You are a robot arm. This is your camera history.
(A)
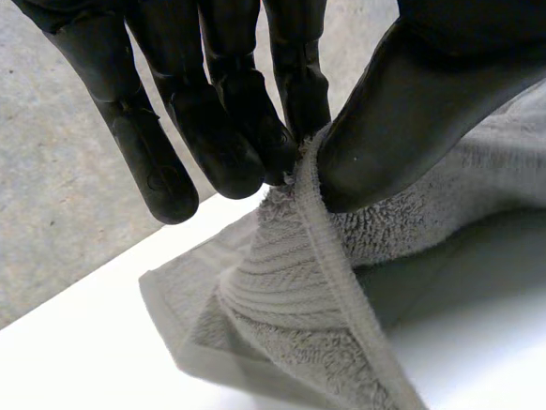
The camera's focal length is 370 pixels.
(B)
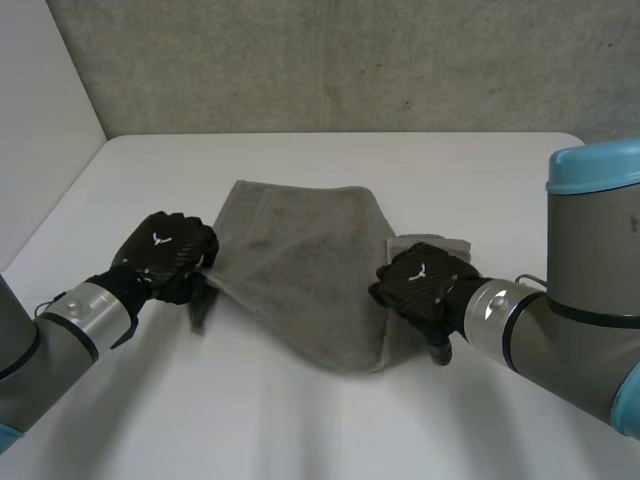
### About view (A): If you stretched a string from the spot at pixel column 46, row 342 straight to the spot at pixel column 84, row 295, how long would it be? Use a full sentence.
The spot at pixel column 84, row 295 lies at a distance from the spot at pixel column 46, row 342 of about 105 mm.

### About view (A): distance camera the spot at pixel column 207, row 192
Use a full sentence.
From the lens, the spot at pixel column 207, row 192 is about 725 mm away.

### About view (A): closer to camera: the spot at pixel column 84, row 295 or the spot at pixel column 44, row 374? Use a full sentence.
Of the spot at pixel column 44, row 374 and the spot at pixel column 84, row 295, the one nearer the lens is the spot at pixel column 44, row 374.

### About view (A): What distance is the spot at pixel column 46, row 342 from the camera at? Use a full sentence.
The spot at pixel column 46, row 342 lies at roughly 418 mm from the camera.

